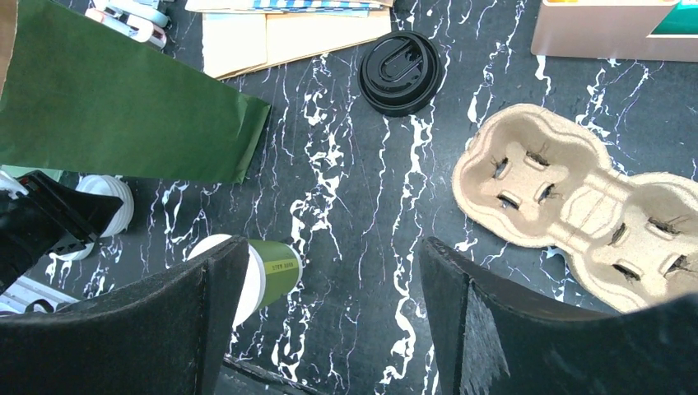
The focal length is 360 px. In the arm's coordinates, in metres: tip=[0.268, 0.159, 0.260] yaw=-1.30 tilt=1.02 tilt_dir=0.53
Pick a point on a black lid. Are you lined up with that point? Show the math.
Black lid: pixel (401, 72)
Where the gripper would land if lowered straight down: (430, 237)
Gap right in the picture: about -0.019 m
Gap up in the picture: about 0.170 m
Picture right, in the arm's axes = (cos(yaw), sin(yaw)) = (cos(-1.30), sin(-1.30)) = (0.267, -0.964)
Picture up, in the arm's axes = (-sin(yaw), cos(yaw)) = (0.964, 0.267)
Move = gap right * picture right + gap up * picture up = -0.019 * (0.267, -0.964) + 0.170 * (0.964, 0.267) = (0.159, 0.064) m
Goal = tip + move = (0.268, 0.159) + (0.159, 0.064) = (0.427, 0.223) m
Length of the move = sqrt(0.159^2 + 0.064^2) = 0.171 m
Lined up (within 0.02 m)? 0.171 >= 0.02, so no
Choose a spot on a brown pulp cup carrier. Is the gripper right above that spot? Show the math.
Brown pulp cup carrier: pixel (542, 189)
Where the gripper would land if lowered straight down: (430, 237)
Gap right in the picture: about 0.104 m
Gap up in the picture: about 0.043 m
Picture right, in the arm's axes = (cos(yaw), sin(yaw)) = (cos(-1.30), sin(-1.30)) = (0.267, -0.964)
Picture up, in the arm's axes = (-sin(yaw), cos(yaw)) = (0.964, 0.267)
Move = gap right * picture right + gap up * picture up = 0.104 * (0.267, -0.964) + 0.043 * (0.964, 0.267) = (0.069, -0.089) m
Goal = tip + move = (0.268, 0.159) + (0.069, -0.089) = (0.337, 0.070) m
Length of the move = sqrt(0.069^2 + (-0.089)^2) = 0.113 m
Lined up (within 0.02 m)? 0.113 >= 0.02, so no
